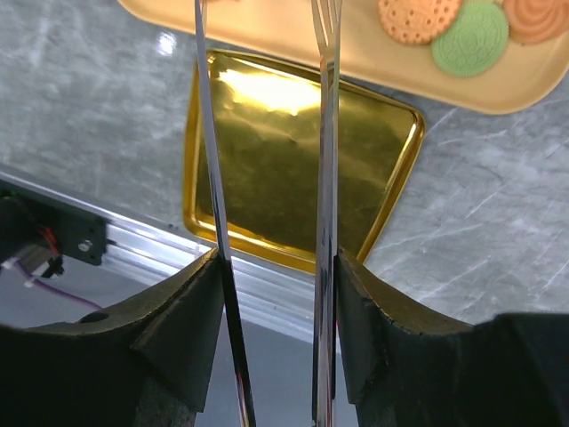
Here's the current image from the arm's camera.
> Counting everything to the gripper's right as seen by the camera, is the tan cookie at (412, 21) one of the things counted?
Yes.
> To hold on to the tan cookie with a single half-width crop, which side should I cut away, right or left?
Left.
